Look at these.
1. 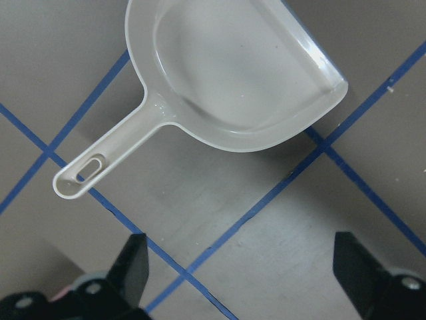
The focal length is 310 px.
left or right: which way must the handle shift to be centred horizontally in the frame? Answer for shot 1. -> Right.
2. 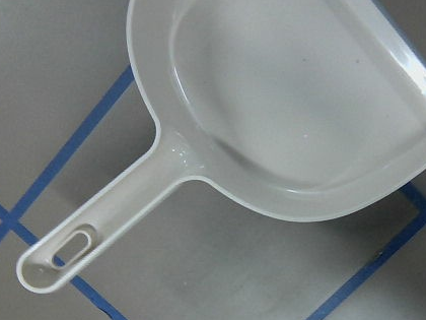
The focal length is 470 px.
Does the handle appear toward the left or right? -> Left.
